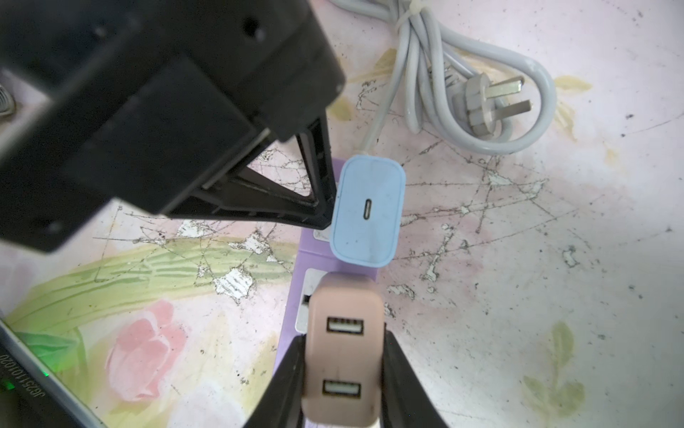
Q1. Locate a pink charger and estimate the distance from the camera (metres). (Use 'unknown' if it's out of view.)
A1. <342, 351>, 0.08m

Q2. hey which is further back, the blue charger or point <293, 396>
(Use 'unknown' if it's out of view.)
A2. blue charger

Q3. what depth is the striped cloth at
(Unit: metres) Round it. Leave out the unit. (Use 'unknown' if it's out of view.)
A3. unknown

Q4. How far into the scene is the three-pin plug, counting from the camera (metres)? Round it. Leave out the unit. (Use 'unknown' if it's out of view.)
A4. 0.14

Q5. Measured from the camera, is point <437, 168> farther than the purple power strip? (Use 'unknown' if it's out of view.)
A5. yes

